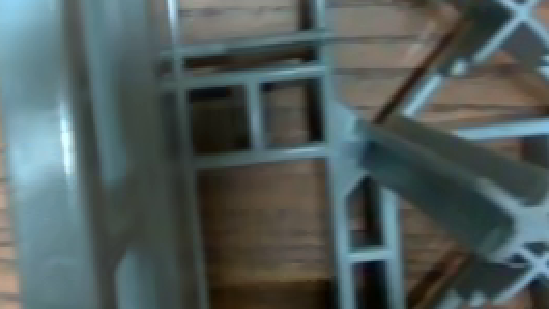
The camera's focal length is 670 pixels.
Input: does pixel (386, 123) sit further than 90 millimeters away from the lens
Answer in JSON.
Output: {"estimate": true}
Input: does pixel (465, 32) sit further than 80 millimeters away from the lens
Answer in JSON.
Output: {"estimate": true}
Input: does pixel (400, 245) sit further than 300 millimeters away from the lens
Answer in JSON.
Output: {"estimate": false}
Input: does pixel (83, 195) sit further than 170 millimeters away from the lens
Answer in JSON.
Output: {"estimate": false}
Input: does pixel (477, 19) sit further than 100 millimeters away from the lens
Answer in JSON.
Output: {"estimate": true}
